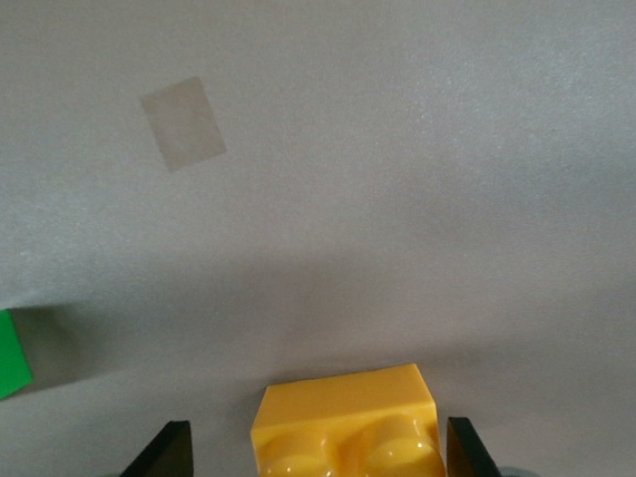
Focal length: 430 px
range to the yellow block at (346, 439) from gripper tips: 1.0 inches
